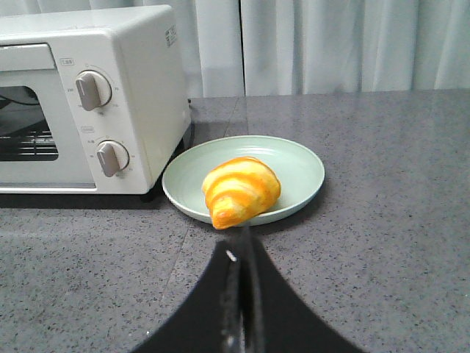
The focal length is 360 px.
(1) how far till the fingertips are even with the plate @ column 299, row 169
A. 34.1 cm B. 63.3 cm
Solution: A.
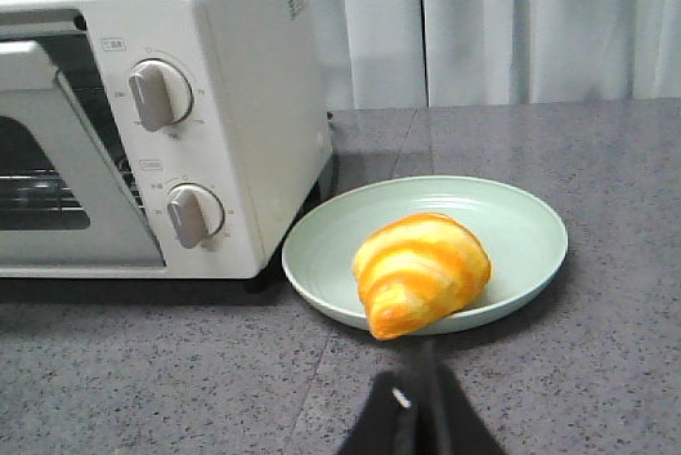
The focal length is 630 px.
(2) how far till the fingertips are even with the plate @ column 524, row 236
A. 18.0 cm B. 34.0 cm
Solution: B.
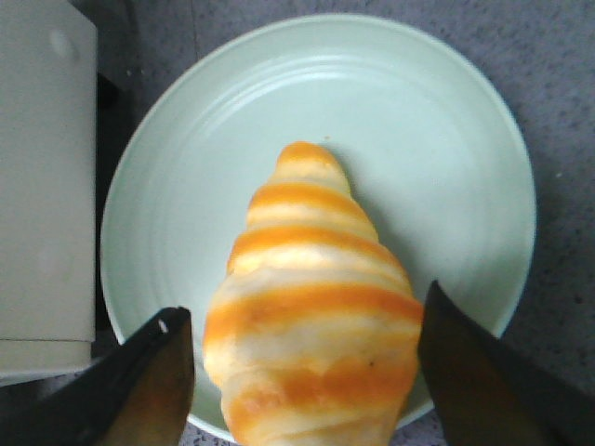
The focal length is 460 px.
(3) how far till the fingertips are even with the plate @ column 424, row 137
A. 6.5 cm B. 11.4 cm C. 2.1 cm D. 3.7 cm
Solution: B.
